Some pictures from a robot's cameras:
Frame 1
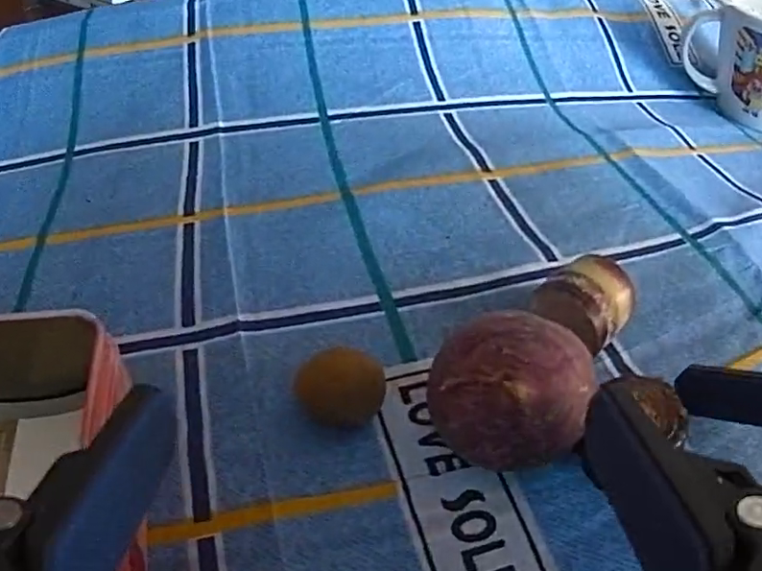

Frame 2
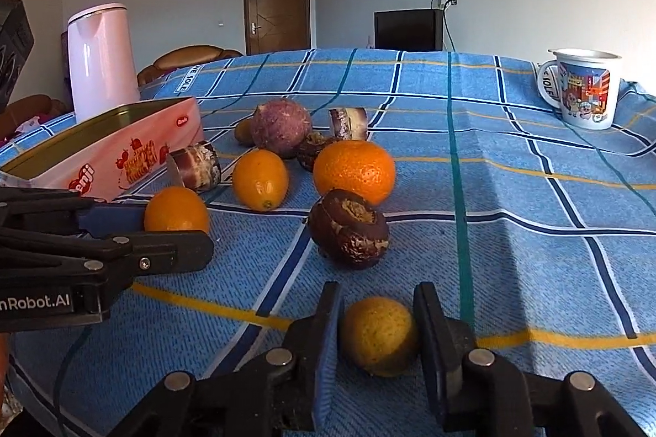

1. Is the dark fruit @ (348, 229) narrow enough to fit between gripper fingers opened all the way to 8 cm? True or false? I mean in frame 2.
True
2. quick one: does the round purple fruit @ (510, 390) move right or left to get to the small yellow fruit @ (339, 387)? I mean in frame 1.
Left
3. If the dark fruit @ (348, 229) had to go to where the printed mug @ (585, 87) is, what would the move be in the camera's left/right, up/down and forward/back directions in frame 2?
Right 26.7 cm, then up 15.3 cm, then forward 20.6 cm
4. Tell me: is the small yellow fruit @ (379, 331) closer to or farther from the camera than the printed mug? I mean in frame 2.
Closer
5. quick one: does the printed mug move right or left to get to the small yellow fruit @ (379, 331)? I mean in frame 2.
Left
